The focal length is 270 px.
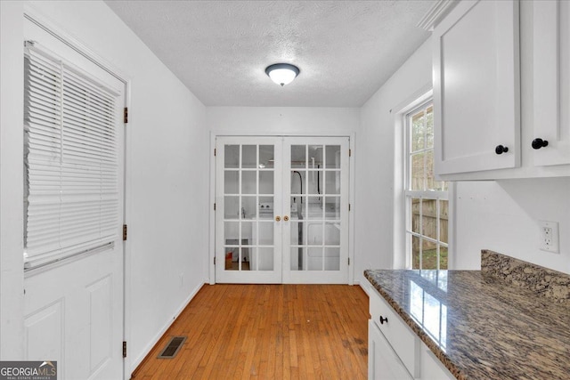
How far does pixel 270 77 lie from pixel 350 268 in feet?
8.71

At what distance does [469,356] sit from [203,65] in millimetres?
2707

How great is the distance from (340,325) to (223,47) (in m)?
2.71

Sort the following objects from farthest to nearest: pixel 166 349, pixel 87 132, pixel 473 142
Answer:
pixel 166 349 → pixel 87 132 → pixel 473 142

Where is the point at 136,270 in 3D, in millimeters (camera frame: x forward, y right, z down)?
(1958, -1076, 588)

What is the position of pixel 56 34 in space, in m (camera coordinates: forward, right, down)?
(1.27, -1.08, -0.74)

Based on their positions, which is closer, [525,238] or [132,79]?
[525,238]

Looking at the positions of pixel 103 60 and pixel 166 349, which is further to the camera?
pixel 166 349

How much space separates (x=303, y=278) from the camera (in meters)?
3.77

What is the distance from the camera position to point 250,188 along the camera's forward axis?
3.79m

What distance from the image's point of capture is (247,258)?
3.79 metres

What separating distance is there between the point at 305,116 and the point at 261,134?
2.17 feet

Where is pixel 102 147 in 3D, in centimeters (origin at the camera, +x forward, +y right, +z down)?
(161, -109, -26)

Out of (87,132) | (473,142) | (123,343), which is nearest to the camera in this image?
(473,142)

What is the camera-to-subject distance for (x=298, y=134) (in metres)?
3.75

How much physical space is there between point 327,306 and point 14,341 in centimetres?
265

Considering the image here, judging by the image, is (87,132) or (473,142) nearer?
(473,142)

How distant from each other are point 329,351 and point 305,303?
0.92m

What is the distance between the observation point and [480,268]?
154 cm

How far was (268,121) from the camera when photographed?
12.3 feet

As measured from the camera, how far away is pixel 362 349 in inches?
87.5

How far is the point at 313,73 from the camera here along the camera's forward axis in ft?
8.75

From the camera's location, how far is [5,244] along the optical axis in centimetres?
97
